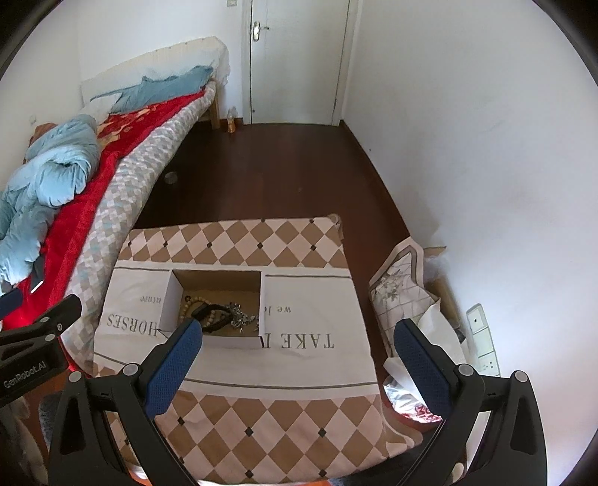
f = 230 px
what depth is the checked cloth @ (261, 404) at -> 324 millimeters
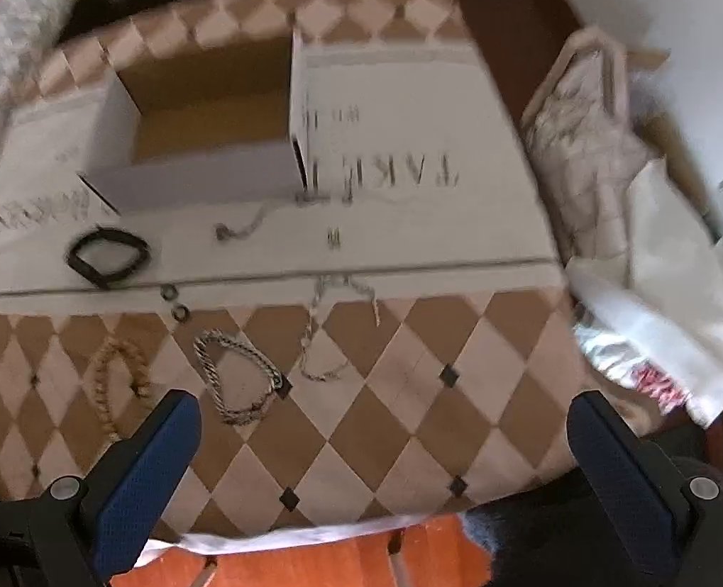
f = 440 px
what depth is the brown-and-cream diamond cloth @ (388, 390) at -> 311 millimeters
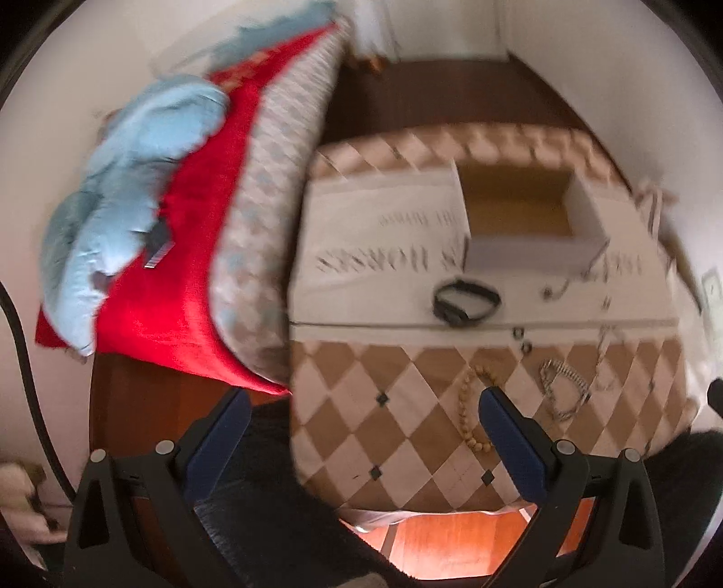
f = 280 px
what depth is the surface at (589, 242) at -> 222 millimeters
